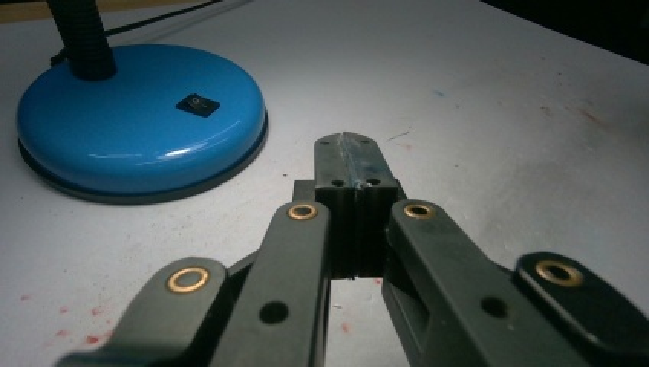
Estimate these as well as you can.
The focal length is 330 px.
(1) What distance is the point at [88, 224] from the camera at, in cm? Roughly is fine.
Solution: 16 cm
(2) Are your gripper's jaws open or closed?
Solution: They are closed.
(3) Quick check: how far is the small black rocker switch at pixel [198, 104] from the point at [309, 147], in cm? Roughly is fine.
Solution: 8 cm
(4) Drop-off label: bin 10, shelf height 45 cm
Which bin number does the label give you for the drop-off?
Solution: The label gives bin 10.
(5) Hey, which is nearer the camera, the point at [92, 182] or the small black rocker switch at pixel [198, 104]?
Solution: the point at [92, 182]
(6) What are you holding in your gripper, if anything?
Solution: I'm not holding anything.
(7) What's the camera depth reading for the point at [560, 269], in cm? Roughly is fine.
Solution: 6 cm
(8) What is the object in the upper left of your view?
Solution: It is the round blue base of what looks like a desk lamp, with a black stem.
